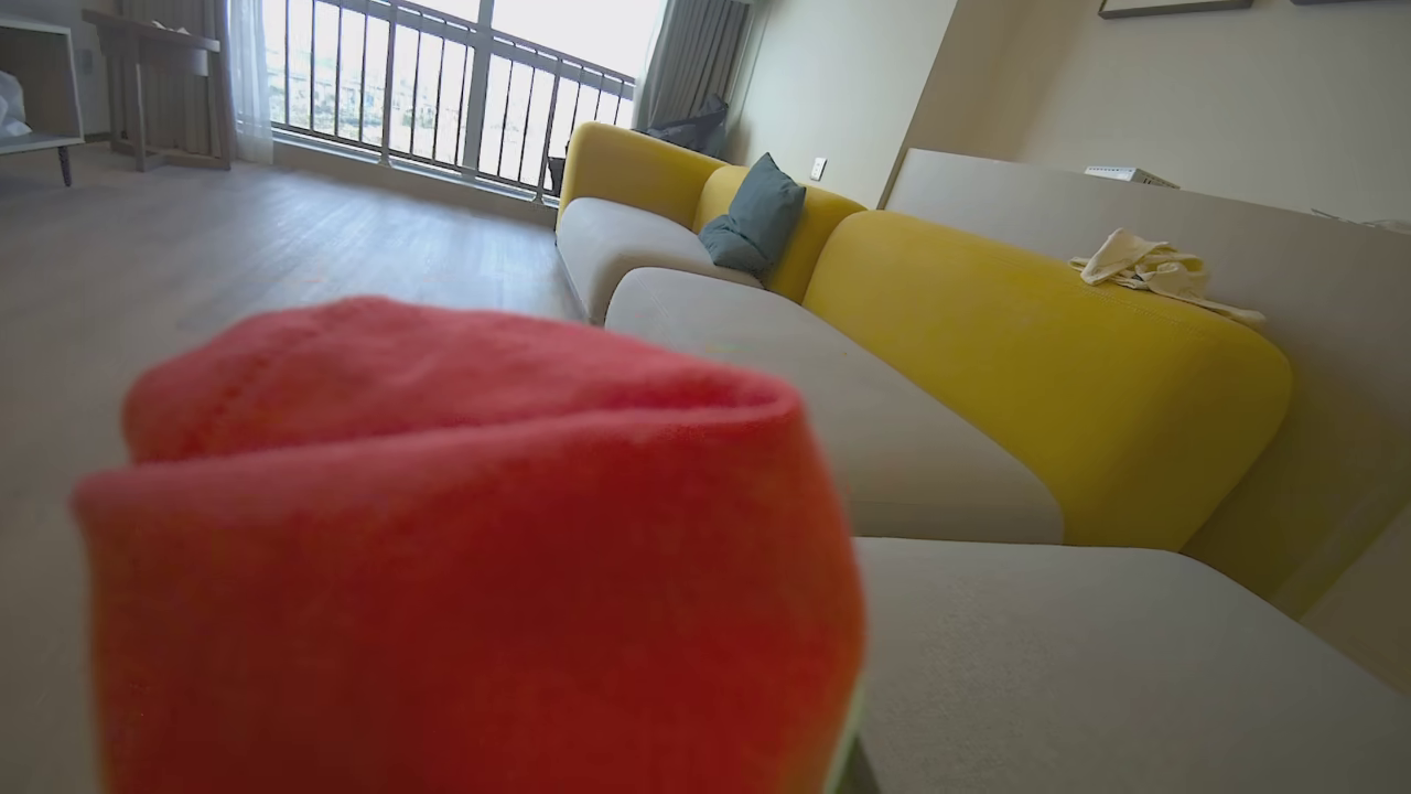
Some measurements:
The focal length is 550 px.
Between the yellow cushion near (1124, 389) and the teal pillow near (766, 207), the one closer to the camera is the yellow cushion.
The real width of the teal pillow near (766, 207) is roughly 32.5 cm.
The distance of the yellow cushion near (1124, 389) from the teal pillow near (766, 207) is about 115.3 cm.
